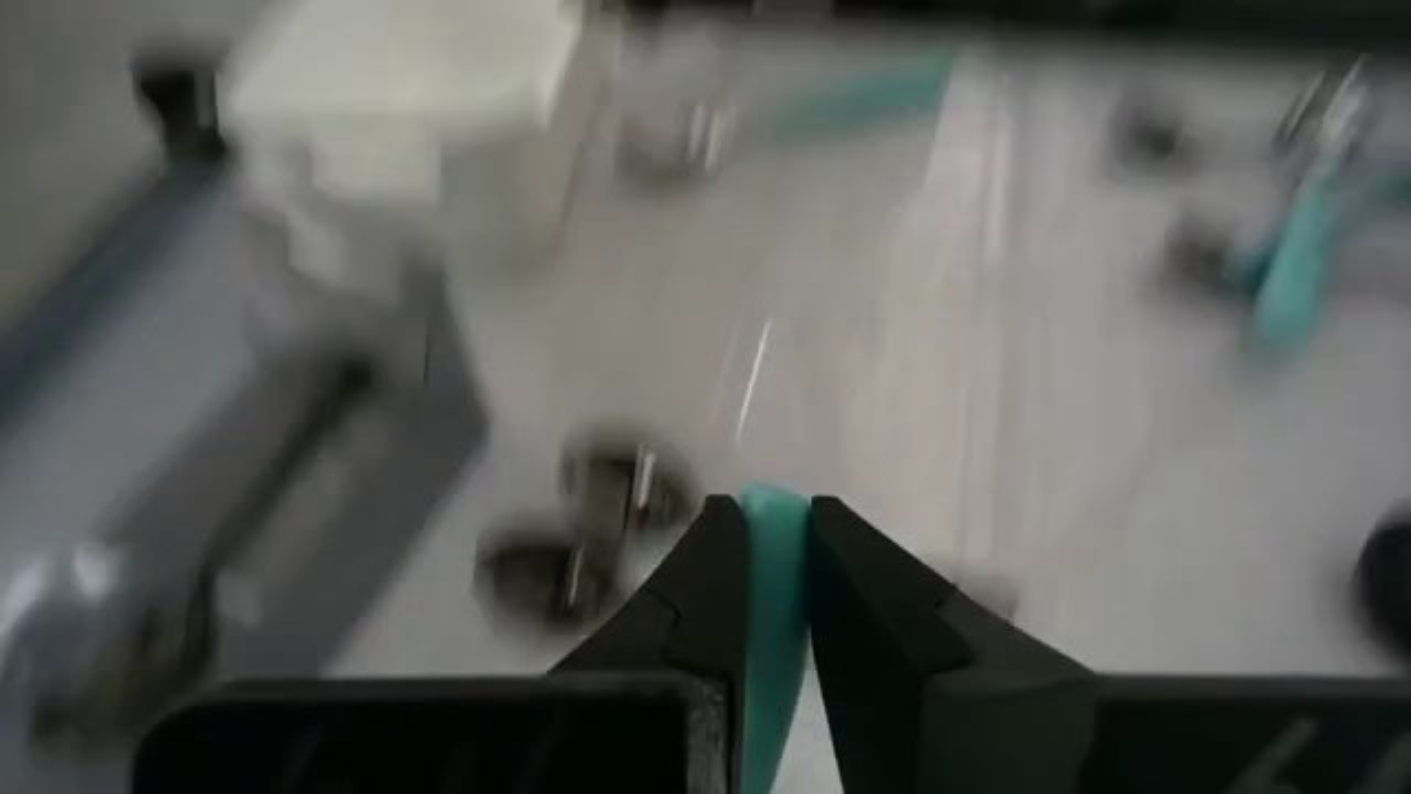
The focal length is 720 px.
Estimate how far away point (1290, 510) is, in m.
0.26
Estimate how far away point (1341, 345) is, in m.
0.30
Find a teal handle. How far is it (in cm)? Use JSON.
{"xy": [898, 91], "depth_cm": 41.0}
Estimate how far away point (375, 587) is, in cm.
26.3
